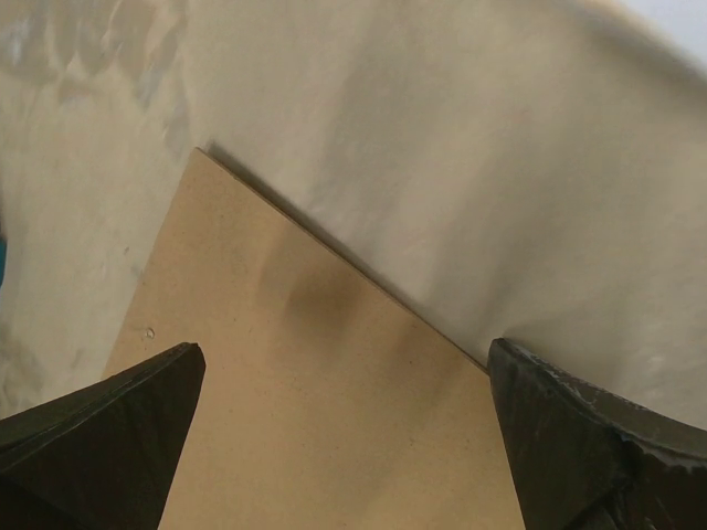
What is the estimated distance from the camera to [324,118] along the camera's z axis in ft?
0.50

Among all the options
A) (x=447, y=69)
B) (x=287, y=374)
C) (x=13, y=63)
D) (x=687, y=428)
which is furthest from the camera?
(x=13, y=63)

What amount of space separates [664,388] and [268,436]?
140 millimetres

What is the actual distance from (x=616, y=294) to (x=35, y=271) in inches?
9.75

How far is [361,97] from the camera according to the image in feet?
0.48

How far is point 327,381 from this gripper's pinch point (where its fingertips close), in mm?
30

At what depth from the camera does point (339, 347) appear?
0.17 meters

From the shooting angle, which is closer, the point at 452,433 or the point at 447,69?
the point at 447,69

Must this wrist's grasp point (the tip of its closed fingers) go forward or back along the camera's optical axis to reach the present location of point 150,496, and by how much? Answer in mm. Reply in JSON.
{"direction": "back", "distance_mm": 36}

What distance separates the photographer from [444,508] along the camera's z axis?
16.4 centimetres

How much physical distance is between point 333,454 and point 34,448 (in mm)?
121

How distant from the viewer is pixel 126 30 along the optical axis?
0.17m

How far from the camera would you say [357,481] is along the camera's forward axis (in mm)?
177

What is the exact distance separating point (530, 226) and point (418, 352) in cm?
5.4

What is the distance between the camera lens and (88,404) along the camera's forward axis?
9.2 centimetres

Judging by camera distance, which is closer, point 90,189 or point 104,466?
point 104,466

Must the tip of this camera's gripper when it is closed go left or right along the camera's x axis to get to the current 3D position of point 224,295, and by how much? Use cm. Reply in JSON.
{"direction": "left", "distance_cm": 4.7}

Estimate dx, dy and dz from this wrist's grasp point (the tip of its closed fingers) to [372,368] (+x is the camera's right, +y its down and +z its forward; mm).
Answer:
(9, 9, 15)

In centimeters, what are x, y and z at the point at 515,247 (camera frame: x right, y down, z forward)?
(4.7, -0.5, 13.7)

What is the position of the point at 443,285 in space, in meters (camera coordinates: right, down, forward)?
(0.028, 0.006, 0.148)

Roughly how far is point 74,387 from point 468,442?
0.20 metres

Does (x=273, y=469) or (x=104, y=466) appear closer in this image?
(x=104, y=466)

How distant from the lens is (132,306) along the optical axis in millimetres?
207

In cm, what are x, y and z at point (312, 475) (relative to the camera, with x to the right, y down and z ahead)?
(-1.6, 8.2, 18.5)

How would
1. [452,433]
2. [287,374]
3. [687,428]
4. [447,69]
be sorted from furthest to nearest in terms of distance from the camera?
[287,374], [452,433], [447,69], [687,428]

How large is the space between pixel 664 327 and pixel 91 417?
0.14m

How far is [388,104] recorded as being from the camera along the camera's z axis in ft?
0.47
